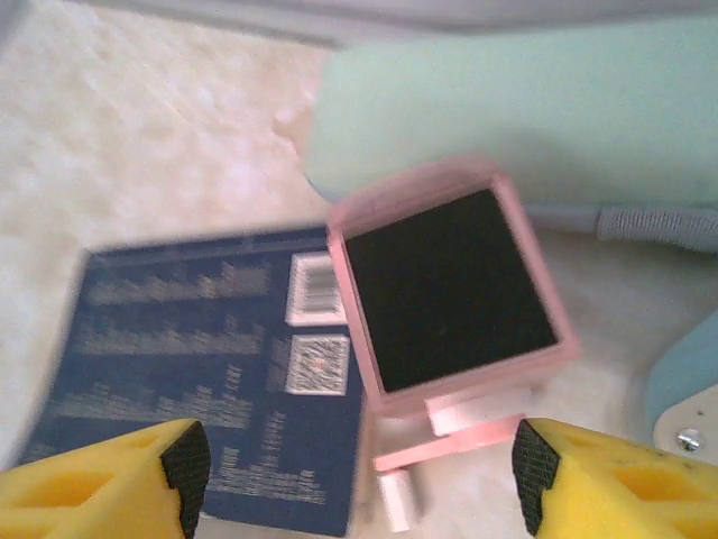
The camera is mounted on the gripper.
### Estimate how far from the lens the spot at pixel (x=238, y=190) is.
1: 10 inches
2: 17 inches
1

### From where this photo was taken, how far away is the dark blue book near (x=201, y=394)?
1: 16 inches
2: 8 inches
2

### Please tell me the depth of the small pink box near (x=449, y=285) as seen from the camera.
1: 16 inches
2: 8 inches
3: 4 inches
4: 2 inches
3

